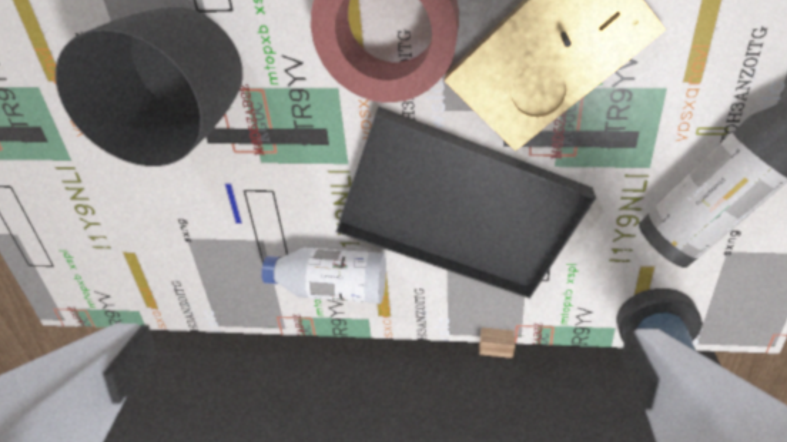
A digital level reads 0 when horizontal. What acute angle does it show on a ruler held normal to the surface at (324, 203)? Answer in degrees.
90 degrees
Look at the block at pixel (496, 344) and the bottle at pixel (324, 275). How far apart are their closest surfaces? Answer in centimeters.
13.0 centimeters
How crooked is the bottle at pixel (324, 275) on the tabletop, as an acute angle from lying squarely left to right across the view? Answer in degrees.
1 degree
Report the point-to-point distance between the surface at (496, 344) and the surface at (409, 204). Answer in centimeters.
20.3 centimeters
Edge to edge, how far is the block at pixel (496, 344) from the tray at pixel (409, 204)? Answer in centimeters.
7.1 centimeters
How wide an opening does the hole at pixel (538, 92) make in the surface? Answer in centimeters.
4.7 centimeters
